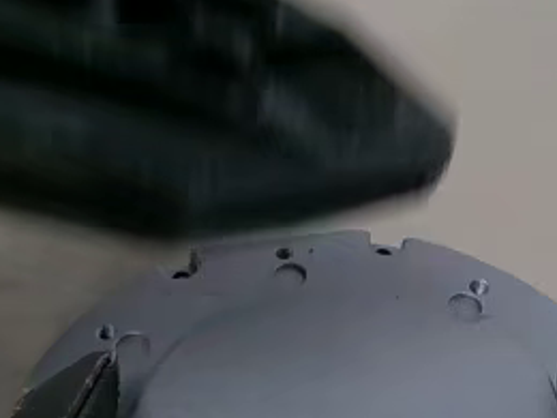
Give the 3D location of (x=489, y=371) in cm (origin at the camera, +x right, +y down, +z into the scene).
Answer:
(2.6, 2.1, 10.6)

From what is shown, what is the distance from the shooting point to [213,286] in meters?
0.12

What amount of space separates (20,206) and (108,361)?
0.02 m

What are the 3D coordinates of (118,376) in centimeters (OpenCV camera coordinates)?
(-1.9, 2.0, 9.8)

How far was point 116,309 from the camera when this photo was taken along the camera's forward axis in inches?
4.48

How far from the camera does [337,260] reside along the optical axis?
120 mm

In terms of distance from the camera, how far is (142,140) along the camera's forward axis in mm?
86

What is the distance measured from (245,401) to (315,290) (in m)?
0.02

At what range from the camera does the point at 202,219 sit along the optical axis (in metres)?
0.09

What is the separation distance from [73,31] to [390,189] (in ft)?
0.13

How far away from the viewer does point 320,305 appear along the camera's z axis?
0.11 metres

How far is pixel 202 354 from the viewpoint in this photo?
0.11m

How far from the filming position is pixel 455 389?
0.10m

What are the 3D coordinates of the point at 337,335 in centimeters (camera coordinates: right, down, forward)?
(0.8, 1.7, 10.9)

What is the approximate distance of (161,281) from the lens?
4.65 inches
